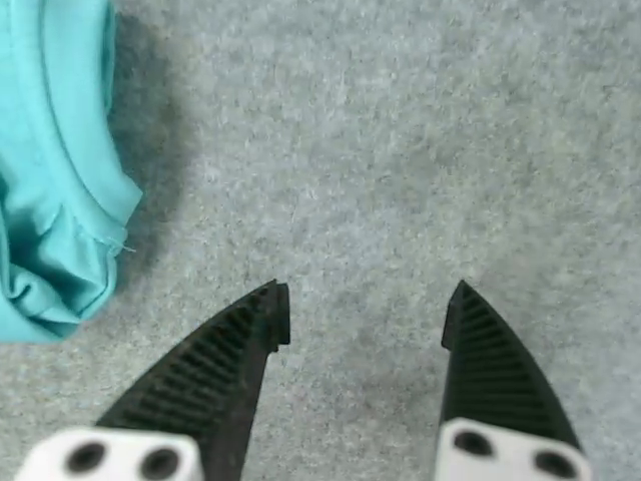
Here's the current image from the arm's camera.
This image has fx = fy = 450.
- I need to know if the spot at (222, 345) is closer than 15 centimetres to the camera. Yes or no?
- yes
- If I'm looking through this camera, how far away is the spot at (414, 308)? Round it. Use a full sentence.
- The depth at the spot at (414, 308) is 19 centimetres.
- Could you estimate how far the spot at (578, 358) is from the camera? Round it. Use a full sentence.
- The range from the camera to the spot at (578, 358) is 20 centimetres.
